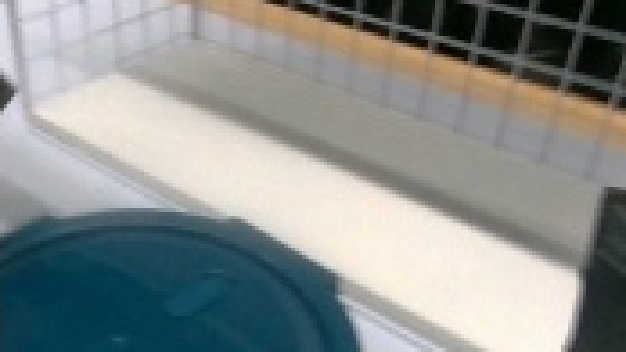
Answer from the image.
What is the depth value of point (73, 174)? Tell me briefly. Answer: Its depth is about 436 mm.
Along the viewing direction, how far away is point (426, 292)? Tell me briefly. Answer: Its depth is about 351 mm.
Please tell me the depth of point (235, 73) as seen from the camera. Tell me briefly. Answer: About 526 mm.
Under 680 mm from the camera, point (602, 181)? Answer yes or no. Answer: yes
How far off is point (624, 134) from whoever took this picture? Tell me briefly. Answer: I'd say 487 mm.
